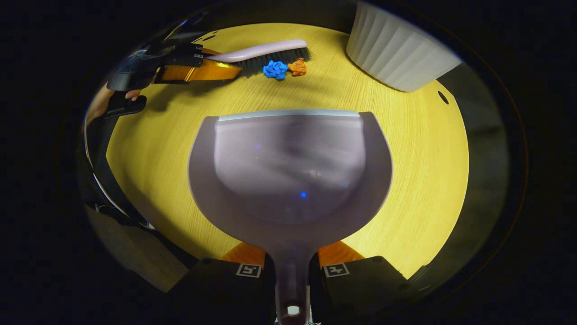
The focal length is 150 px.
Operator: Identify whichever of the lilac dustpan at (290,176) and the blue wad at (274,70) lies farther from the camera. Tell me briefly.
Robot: The blue wad, I'd say.
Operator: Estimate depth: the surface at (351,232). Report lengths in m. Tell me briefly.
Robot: It's roughly 0.095 metres from the lens.
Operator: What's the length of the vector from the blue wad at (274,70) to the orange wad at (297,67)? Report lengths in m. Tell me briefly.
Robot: Somewhere around 0.038 metres.
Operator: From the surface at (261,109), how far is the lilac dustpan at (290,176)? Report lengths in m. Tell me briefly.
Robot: approx 0.115 metres
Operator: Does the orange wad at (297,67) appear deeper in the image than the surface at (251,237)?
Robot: Yes
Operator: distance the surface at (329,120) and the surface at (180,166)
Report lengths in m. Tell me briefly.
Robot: ~0.229 metres
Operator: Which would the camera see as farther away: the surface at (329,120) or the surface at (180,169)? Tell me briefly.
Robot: The more distant is the surface at (180,169).
